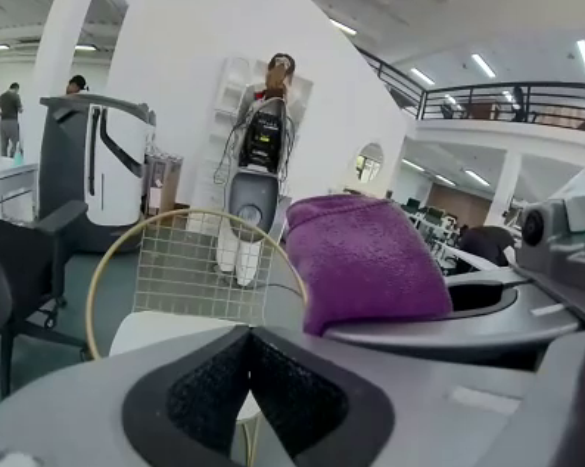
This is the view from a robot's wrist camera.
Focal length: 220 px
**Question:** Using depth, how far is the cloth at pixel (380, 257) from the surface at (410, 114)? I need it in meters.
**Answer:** My estimate is 6.349m.

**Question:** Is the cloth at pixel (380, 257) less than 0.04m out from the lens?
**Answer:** No

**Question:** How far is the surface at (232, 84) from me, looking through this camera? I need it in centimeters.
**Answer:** 187.1cm or so.

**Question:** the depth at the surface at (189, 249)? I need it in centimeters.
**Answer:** Roughly 166.7cm.

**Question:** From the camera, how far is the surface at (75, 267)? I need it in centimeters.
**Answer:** Depth: 91.8cm.

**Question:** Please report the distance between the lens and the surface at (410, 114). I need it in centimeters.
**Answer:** Roughly 493.4cm.

